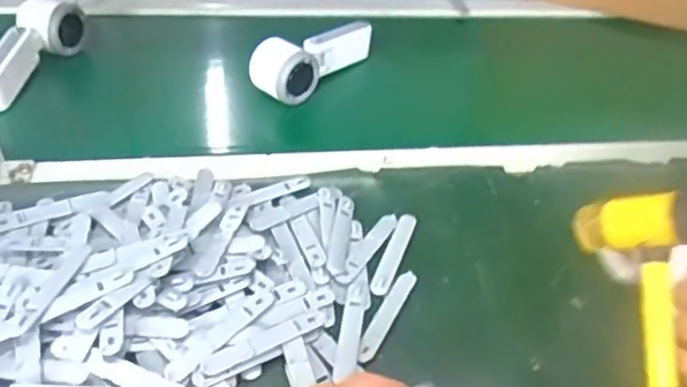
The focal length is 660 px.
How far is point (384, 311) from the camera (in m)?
0.50
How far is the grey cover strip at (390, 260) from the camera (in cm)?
54.9
